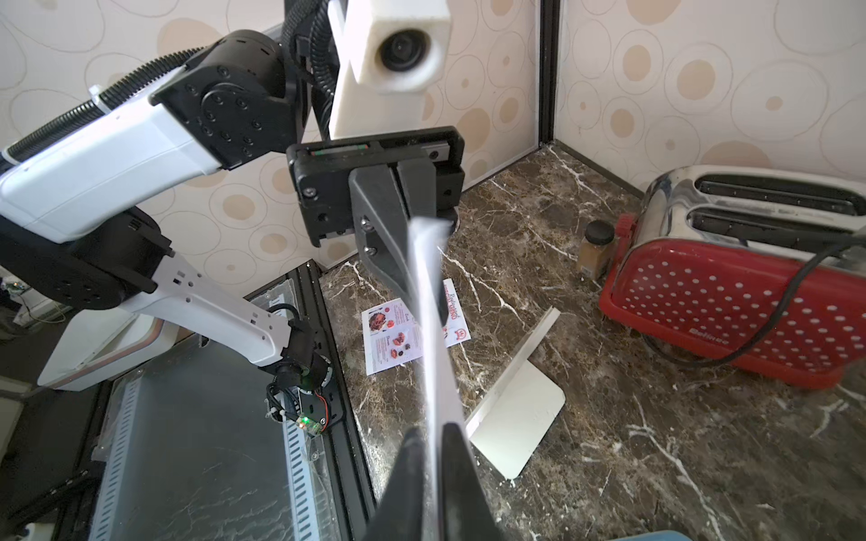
Operator: In this wrist-cam shot, is the toaster right of the fingers?
Robot: yes
Operator: Question for the scene: gripper goes 10 centimetres ahead in its facing direction — is the toaster still beyond it?
Robot: yes
